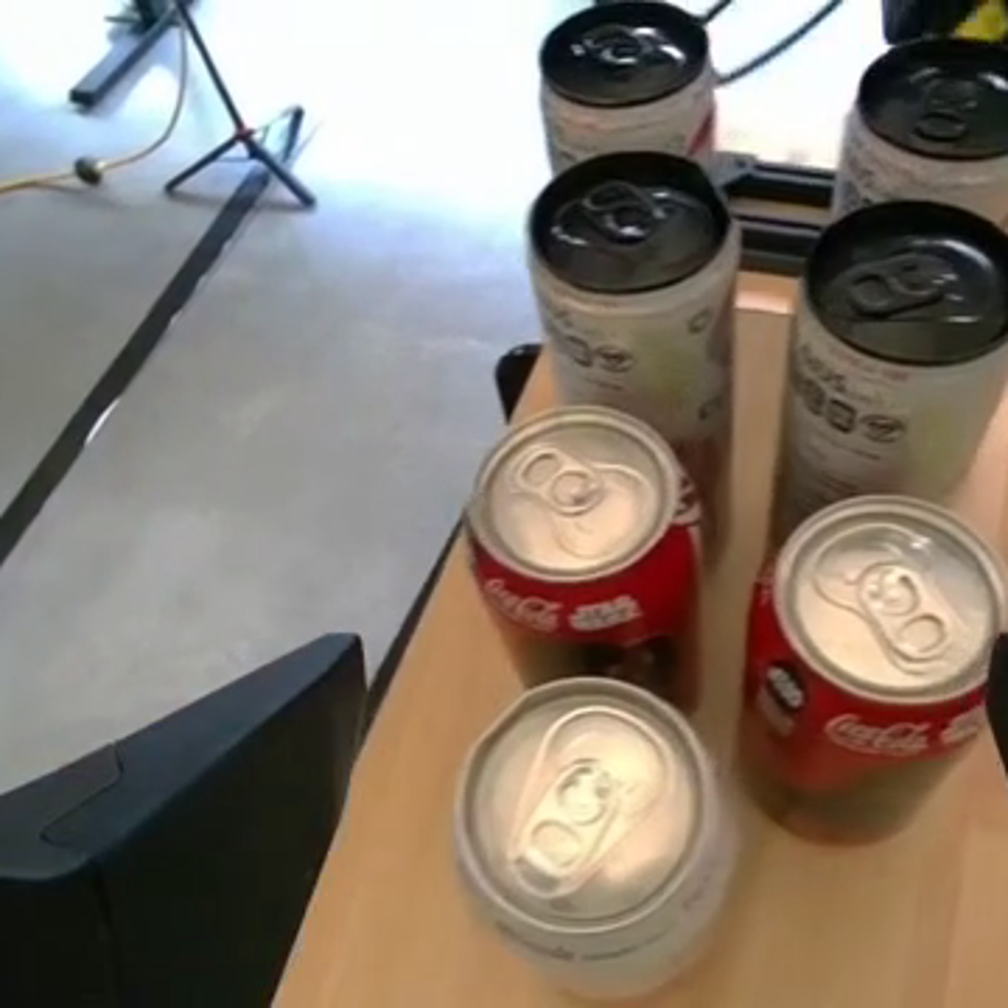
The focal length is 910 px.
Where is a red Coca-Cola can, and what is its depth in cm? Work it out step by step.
Position in the image: (583, 508)
Endpoints: (474, 558), (698, 558)
Span in pixels = 698 - 474 = 224 px
Real span ≈ 5.7 cm
Depth = focal length * real span / span in pixels = 910 * 5.7 / 224 = 23.2 cm
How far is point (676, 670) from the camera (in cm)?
26.5
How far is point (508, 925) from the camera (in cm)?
18.0
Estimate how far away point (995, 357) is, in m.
0.203
